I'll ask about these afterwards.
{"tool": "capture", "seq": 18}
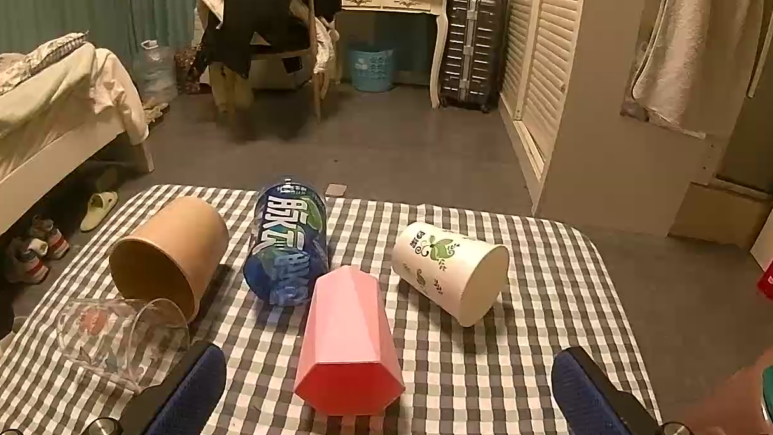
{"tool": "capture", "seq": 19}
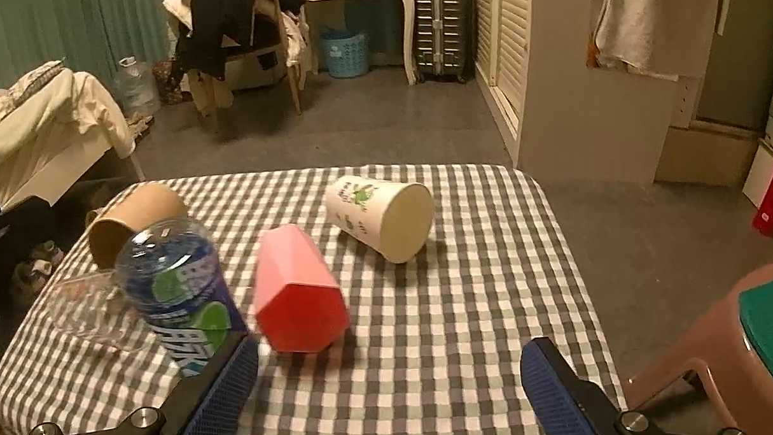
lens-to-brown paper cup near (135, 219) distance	29.6 centimeters
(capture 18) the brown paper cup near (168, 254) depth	24.9 centimeters
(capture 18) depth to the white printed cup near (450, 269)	29.0 centimeters
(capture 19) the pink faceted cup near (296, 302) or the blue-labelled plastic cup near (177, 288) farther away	the pink faceted cup
